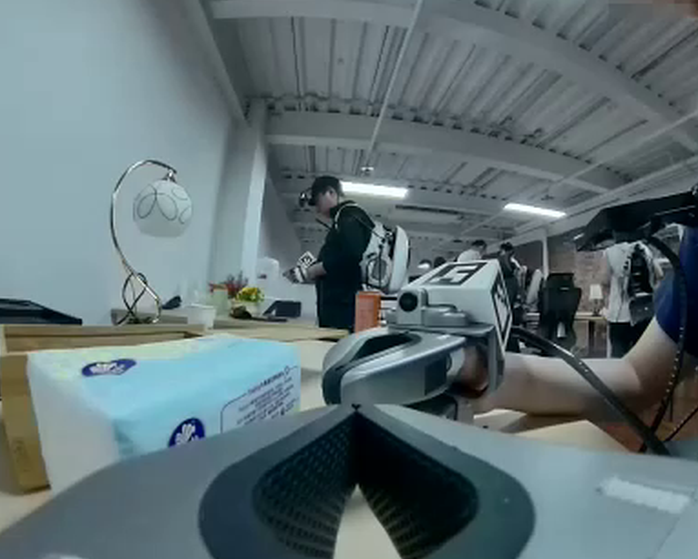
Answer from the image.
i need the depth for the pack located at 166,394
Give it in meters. I'd say 0.076 meters.
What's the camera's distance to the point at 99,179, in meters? About 0.990 meters from the camera.
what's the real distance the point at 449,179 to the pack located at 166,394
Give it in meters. It's about 4.680 meters.
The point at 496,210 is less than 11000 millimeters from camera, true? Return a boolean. True
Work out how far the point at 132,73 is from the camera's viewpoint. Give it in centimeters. That's 102.0 centimeters.
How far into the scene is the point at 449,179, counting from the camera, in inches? I'd say 162.4 inches.
